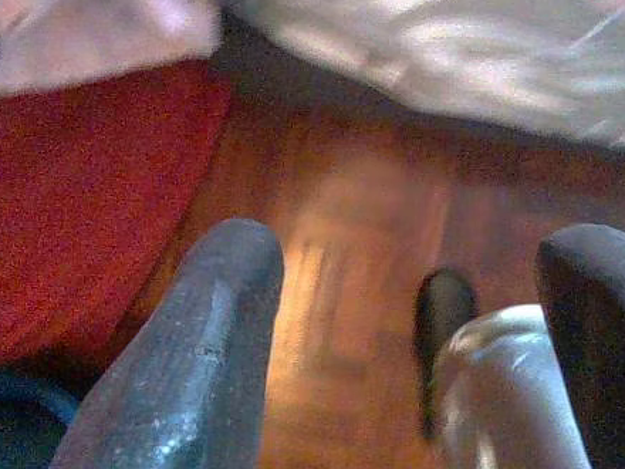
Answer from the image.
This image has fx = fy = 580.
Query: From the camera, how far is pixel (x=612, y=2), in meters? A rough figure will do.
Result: 0.25 meters.
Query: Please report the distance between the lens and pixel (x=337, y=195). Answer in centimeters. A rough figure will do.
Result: 68 centimeters.
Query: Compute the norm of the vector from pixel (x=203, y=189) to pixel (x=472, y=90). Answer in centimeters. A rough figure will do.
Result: 38 centimeters.
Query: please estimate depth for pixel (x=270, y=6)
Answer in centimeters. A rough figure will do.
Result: 37 centimeters.
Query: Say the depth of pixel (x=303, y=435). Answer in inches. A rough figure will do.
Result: 27 inches.
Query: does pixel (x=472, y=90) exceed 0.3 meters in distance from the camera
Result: Yep.
